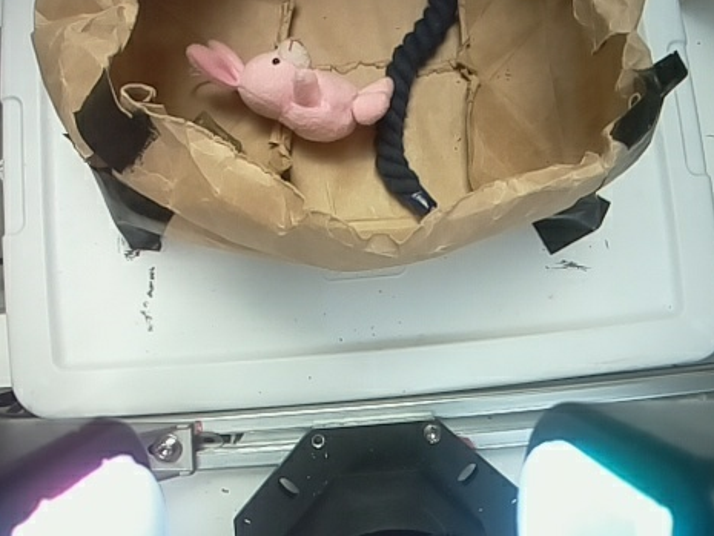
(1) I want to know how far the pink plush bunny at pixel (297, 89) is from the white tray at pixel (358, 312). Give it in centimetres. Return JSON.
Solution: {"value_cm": 12.3}
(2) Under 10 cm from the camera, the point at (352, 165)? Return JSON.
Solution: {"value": false}
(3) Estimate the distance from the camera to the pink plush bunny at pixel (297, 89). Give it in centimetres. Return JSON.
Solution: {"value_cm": 24.7}
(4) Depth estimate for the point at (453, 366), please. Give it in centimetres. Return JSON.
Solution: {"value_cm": 28.3}
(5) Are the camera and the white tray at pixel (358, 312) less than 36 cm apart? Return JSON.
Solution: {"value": true}
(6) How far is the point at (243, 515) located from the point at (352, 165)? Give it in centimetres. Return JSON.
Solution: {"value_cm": 20.0}
